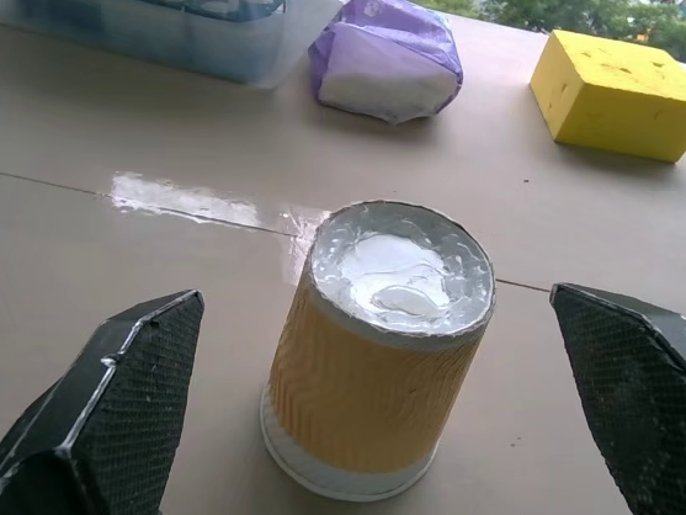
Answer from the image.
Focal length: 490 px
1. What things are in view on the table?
There is a cup-shaped object with a brown ridged sleeve, a yellow block, a purple and white packet, and a clear plastic container.
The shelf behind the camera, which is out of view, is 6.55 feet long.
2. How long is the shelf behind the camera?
6.55 feet
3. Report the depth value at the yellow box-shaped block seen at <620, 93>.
34.1 centimetres.
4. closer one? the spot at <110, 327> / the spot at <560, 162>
The spot at <110, 327>.
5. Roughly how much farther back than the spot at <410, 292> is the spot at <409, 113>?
21.0 centimetres.
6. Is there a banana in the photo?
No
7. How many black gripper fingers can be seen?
Two black gripper fingers can be seen.
